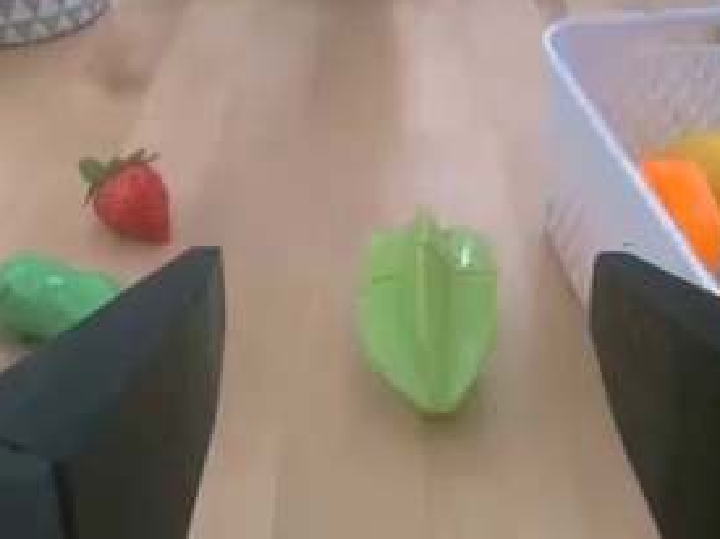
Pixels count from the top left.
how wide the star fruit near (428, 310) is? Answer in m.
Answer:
Close to 0.047 m.
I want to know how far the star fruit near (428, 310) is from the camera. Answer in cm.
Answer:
It's roughly 28.2 cm from the lens.
